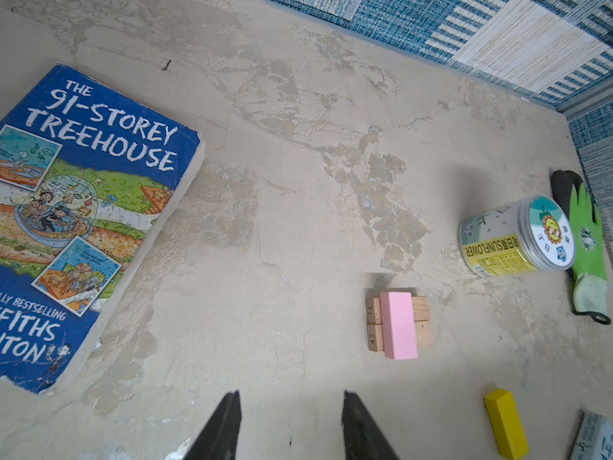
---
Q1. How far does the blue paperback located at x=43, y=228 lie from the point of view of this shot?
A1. Roughly 190 millimetres from the viewpoint.

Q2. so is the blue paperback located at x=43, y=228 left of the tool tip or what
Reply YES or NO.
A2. YES

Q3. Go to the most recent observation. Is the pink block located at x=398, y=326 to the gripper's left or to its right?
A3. Easy: right.

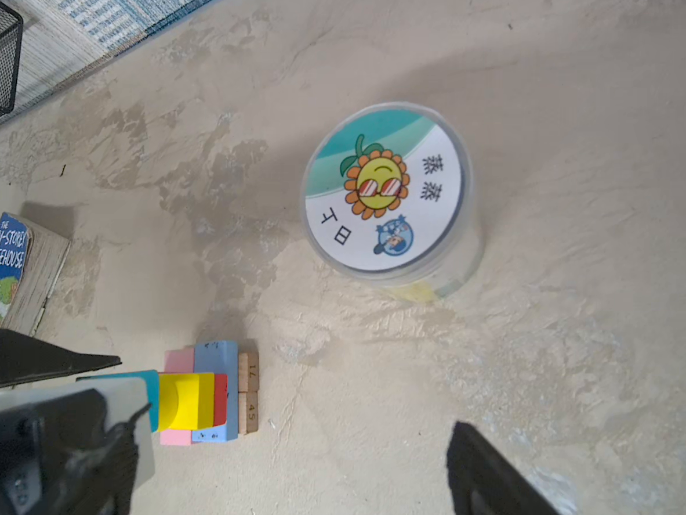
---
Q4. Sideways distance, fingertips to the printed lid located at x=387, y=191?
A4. My estimate is 46 millimetres right.

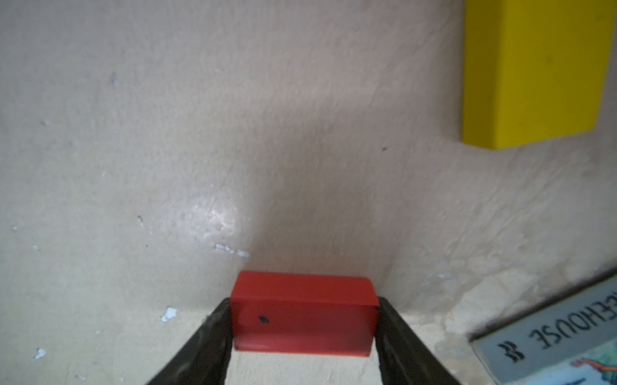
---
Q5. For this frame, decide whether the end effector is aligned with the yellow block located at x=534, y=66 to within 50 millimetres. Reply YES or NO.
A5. NO

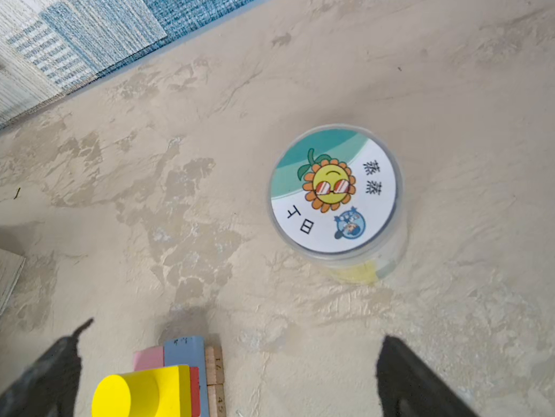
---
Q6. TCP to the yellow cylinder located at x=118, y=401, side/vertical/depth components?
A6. Shift 65 millimetres left, 136 millimetres down and 73 millimetres forward.

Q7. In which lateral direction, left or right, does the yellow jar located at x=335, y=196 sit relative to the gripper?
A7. Right!

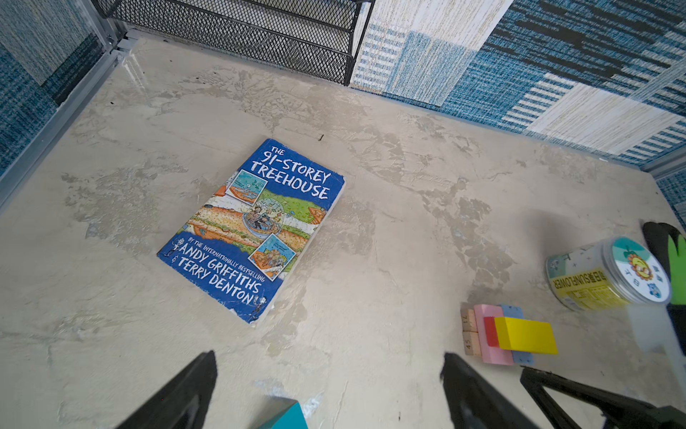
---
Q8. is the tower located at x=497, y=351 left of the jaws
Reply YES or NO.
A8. NO

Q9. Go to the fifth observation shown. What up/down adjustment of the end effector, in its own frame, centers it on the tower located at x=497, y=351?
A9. Go 175 millimetres down.

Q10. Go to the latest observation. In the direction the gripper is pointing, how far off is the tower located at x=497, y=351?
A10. Approximately 115 millimetres.

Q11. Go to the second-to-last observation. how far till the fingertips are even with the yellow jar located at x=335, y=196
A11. About 122 millimetres along the axis.

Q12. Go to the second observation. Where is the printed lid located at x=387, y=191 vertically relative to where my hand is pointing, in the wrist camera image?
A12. Approximately 20 millimetres up.

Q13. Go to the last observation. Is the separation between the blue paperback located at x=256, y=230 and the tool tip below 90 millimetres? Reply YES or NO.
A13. NO

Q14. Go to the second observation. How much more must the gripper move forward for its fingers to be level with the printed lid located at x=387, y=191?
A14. 108 millimetres along the approach axis.

